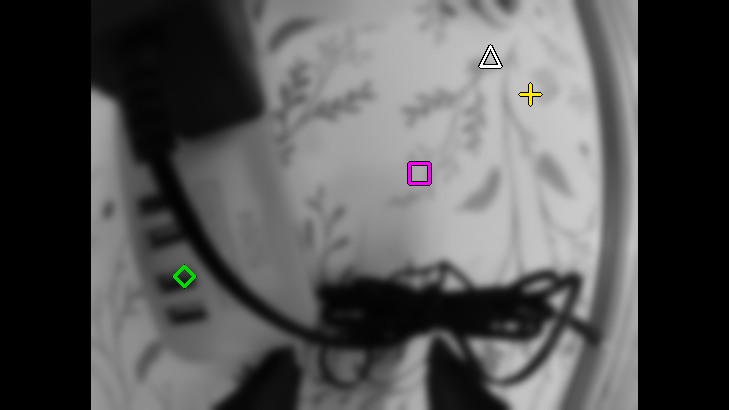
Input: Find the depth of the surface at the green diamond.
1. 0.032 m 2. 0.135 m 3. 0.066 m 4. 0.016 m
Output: 3. 0.066 m
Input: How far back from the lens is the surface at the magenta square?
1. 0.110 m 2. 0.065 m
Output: 1. 0.110 m
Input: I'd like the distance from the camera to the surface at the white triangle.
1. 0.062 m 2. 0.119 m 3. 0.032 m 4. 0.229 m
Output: 2. 0.119 m
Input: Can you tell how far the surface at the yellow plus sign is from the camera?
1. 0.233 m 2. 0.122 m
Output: 2. 0.122 m
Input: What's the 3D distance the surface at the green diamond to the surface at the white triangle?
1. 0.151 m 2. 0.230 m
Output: 1. 0.151 m
